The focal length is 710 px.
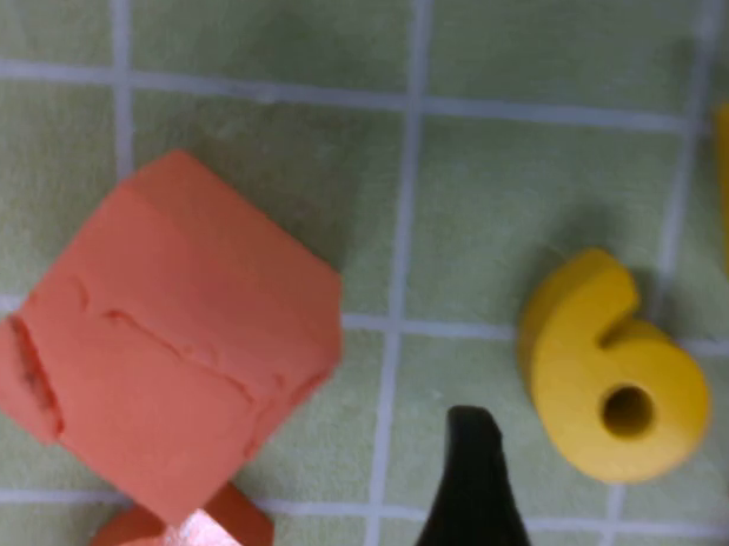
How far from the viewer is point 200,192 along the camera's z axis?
105 millimetres

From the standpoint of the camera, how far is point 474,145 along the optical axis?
12.2 centimetres

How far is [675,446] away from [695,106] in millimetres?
59

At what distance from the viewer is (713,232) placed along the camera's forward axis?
128 millimetres

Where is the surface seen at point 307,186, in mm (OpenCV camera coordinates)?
(-10, -15, 123)

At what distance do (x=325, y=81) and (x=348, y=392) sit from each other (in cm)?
5.6

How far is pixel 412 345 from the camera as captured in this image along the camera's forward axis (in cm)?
13.1

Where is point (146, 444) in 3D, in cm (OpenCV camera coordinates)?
(-2.8, 2.2, 9.2)

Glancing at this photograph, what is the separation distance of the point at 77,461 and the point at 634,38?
0.404 ft

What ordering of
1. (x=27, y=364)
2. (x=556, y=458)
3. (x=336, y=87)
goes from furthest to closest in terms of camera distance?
(x=556, y=458), (x=336, y=87), (x=27, y=364)

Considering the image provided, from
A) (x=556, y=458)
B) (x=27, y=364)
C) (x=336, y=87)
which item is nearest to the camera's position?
(x=27, y=364)

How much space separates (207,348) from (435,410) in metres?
0.058

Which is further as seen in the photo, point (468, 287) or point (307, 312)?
point (468, 287)

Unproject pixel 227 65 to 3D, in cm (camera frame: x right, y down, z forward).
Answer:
(-2.2, -3.4, 11.7)

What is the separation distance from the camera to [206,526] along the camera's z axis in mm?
125

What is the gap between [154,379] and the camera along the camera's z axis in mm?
90

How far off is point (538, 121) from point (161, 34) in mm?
63

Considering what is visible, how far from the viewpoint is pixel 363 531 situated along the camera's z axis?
0.141m

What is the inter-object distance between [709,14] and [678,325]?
2.13 inches

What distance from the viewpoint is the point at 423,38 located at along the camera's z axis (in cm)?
11.7

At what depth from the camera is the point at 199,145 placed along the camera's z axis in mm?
120

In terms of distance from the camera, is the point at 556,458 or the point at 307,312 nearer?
the point at 307,312
